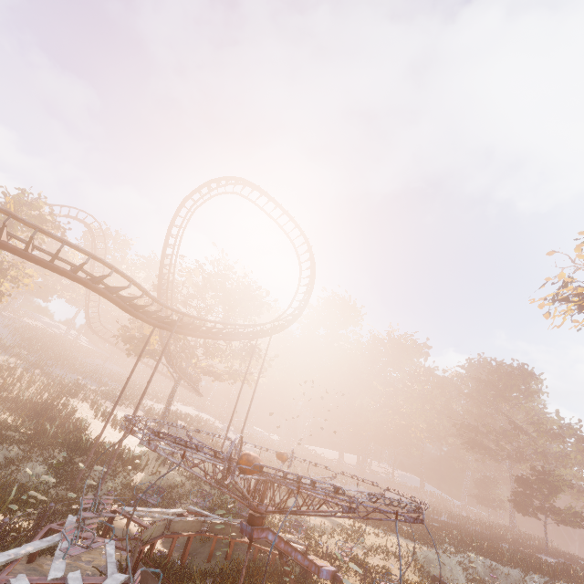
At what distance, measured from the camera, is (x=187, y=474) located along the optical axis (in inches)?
803

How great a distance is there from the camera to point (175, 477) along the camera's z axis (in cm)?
1933

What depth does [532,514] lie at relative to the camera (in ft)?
116

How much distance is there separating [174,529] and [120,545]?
7.61ft

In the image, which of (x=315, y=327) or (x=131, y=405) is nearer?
(x=131, y=405)

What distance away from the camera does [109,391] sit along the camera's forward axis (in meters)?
36.5

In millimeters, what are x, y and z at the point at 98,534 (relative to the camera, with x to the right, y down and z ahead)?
(-7621, 9522, 11477)

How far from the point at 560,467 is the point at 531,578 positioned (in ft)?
130

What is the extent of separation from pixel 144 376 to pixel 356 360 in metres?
51.6

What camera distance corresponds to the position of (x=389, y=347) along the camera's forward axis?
239ft

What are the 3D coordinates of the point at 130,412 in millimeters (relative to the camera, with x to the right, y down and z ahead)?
(-18753, 14078, 34000)

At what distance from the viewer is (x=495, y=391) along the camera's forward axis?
5375cm

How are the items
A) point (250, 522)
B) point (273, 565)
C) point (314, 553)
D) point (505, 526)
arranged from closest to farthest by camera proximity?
point (250, 522) < point (273, 565) < point (314, 553) < point (505, 526)

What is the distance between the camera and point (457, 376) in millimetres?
72688

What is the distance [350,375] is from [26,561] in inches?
2308

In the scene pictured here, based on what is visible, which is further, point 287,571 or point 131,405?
point 131,405

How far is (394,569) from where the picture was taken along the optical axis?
15.8 m

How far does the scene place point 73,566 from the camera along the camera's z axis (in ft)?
28.1

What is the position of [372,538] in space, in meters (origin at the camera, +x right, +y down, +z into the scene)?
(5.28, 16.14, 19.09)

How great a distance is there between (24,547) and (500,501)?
69.7 m

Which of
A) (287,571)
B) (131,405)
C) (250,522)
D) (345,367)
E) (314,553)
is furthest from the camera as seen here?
(345,367)

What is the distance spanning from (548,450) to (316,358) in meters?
44.0

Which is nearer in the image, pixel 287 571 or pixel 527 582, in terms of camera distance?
pixel 287 571
